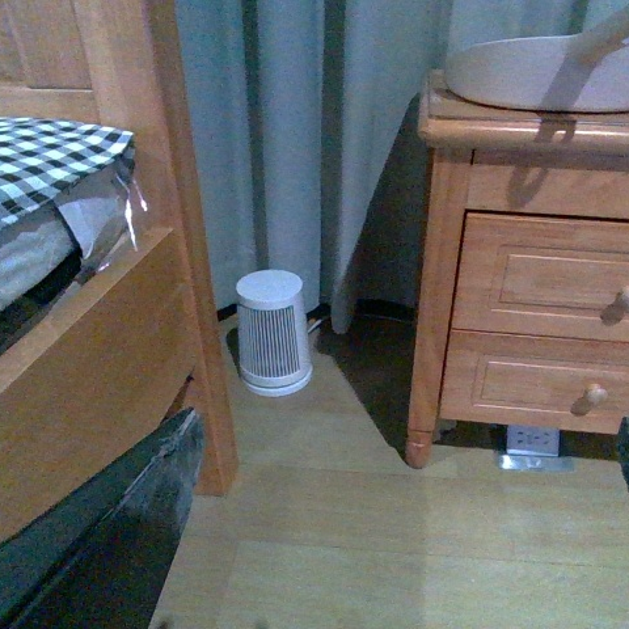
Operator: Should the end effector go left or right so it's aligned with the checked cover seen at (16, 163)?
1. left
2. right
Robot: 1
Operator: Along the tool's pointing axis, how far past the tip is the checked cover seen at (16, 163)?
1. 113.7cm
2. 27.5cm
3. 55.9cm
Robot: 2
